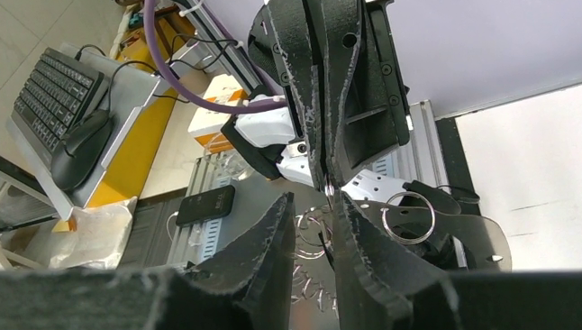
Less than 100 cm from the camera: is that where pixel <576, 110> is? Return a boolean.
true
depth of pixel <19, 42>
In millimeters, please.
approx. 2348 mm
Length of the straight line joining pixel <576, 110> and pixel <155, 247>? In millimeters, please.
approx. 1939 mm
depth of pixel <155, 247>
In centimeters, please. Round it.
approx. 206 cm
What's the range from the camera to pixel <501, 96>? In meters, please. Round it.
approx. 0.71 m
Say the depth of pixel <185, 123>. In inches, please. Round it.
approx. 103 in
